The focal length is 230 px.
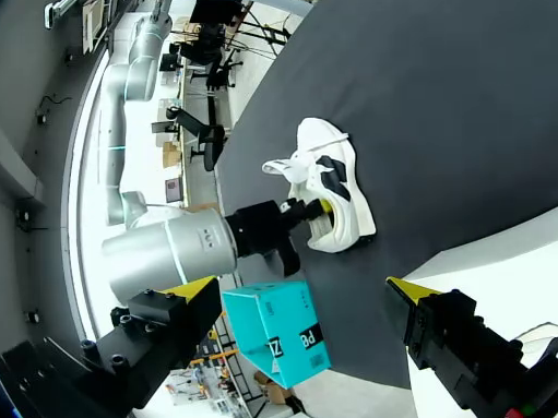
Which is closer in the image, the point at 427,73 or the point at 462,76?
the point at 462,76

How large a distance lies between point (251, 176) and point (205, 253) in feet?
2.010

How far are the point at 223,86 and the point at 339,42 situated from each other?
154.22 inches

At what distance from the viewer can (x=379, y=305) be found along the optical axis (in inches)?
15.89

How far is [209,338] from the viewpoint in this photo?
252.7 cm

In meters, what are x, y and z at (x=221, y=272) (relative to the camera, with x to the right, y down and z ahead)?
(-0.076, 0.082, 0.285)

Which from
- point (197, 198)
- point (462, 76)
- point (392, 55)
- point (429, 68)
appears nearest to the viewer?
point (462, 76)

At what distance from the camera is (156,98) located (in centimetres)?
353.0

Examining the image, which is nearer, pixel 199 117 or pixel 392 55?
pixel 392 55

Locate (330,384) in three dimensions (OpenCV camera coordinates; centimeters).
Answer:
(46.8, 184.2, 184.1)

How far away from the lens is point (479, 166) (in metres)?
0.221

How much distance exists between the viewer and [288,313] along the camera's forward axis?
0.562 m

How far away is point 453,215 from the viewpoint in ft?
0.874

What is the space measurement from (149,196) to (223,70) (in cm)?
228.0

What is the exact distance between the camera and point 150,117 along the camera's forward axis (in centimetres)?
339.2

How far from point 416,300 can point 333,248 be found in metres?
0.341

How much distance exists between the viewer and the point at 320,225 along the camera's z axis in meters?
0.431

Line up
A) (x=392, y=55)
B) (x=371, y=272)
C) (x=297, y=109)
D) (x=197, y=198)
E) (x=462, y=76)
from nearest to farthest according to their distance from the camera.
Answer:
(x=462, y=76)
(x=392, y=55)
(x=371, y=272)
(x=297, y=109)
(x=197, y=198)

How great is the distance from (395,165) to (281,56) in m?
0.526

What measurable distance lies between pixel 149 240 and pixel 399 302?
267mm

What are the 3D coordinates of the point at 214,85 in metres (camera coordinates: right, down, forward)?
(-1.048, -1.886, 3.124)

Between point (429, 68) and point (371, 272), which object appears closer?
point (429, 68)

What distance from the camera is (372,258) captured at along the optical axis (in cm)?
41.3
